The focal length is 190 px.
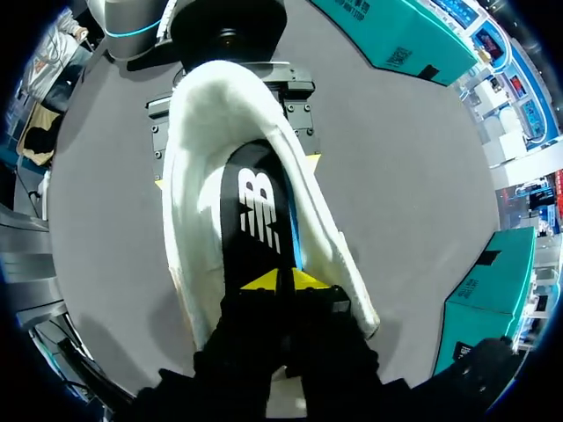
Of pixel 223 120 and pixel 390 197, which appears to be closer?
pixel 223 120

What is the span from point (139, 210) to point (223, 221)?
112 mm

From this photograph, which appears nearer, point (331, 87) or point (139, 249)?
point (139, 249)

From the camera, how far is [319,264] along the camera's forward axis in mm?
94

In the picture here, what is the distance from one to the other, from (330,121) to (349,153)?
42 mm

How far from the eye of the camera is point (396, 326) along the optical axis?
16.6cm

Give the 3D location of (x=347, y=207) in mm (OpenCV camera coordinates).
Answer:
(62, 5, 179)

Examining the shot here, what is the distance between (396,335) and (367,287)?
0.10 meters

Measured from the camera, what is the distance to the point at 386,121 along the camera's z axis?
0.673 ft

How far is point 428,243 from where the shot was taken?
0.19 m

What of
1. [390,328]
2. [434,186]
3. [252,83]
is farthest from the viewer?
[434,186]

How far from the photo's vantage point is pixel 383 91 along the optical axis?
0.22 metres

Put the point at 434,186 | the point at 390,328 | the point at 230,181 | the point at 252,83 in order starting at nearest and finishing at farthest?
1. the point at 252,83
2. the point at 230,181
3. the point at 390,328
4. the point at 434,186

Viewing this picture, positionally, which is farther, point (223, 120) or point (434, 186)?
point (434, 186)

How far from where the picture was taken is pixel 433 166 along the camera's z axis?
8.20 inches

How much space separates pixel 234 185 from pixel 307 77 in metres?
0.10

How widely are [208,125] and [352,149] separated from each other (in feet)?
0.51

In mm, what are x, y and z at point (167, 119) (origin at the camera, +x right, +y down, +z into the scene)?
(-87, -62, 108)

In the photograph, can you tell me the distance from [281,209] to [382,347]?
8.82 inches

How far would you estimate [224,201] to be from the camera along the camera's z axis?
0.12m

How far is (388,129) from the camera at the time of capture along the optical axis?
203mm

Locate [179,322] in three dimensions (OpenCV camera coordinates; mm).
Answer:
(-107, 121, 137)

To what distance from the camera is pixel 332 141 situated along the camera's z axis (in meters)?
0.19
